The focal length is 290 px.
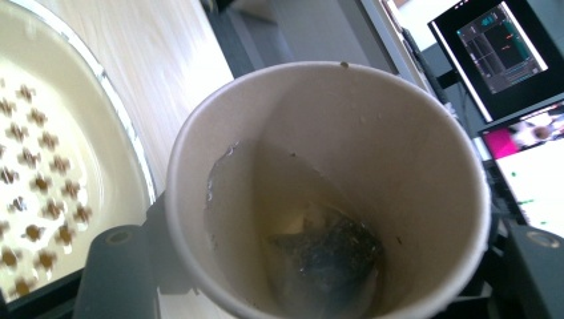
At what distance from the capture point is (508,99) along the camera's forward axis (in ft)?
5.243

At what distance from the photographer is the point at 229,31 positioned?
5.539 feet

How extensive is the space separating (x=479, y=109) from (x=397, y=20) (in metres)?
0.739

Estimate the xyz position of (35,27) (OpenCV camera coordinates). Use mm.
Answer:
(-110, -59, 129)

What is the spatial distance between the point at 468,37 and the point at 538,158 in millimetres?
828

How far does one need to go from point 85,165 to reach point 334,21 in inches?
60.97

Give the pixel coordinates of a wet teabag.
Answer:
(326, 255)

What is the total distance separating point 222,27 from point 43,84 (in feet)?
5.544

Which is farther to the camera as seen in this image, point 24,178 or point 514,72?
point 514,72

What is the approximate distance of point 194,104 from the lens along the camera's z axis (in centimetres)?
35.4

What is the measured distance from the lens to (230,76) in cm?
42.7

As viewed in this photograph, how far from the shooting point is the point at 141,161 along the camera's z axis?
0.444ft

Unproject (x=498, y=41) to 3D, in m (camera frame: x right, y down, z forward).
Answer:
(1.182, -0.639, 1.564)

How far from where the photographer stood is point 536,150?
169.1 cm

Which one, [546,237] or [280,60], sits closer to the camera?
[546,237]

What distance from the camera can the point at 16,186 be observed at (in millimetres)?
119

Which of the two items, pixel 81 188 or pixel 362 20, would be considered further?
pixel 362 20

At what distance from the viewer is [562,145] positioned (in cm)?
163.0
